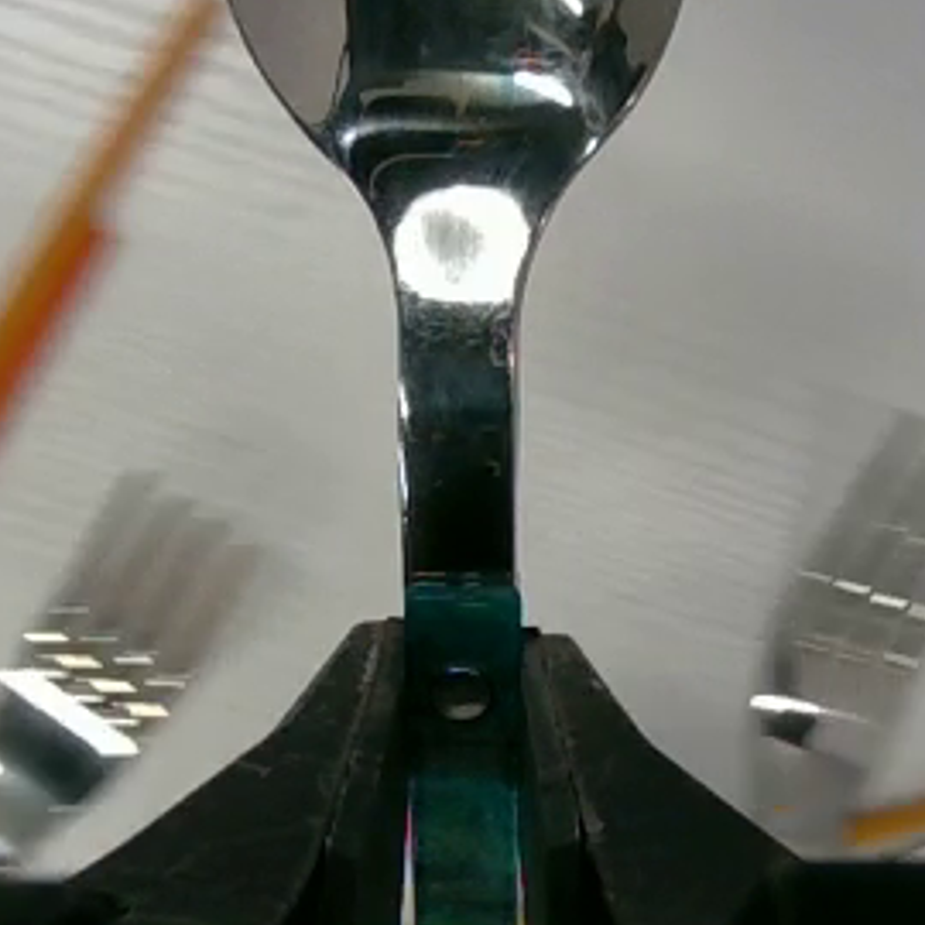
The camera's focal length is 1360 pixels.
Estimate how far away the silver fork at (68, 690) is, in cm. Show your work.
Real span ≈ 2.5 cm
Edge pixels: (16, 658), (146, 740)
Span in pixels = √((146 - 16)² + (740 - 658)²) = 154 px
Depth = focal length × real span / span in pixels = 1360 × 2.5 / 154 = 22.1 cm
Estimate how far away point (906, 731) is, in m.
0.224
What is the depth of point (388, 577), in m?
0.221
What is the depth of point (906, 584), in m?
0.221
